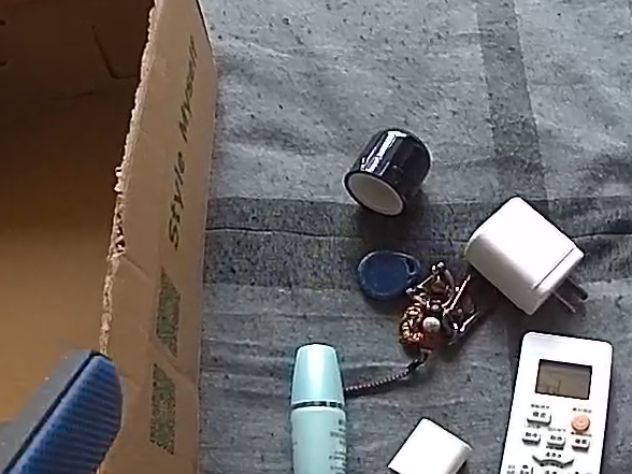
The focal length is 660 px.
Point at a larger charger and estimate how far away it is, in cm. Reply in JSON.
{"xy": [522, 256], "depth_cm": 33.3}
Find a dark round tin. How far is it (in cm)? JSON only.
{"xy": [388, 170], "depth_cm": 35.1}
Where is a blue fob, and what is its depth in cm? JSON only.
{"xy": [384, 276], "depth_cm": 34.7}
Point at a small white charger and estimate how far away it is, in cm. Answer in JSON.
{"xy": [428, 460], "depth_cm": 27.7}
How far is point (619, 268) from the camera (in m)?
0.350
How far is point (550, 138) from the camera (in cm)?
39.5
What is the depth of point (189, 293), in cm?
30.6
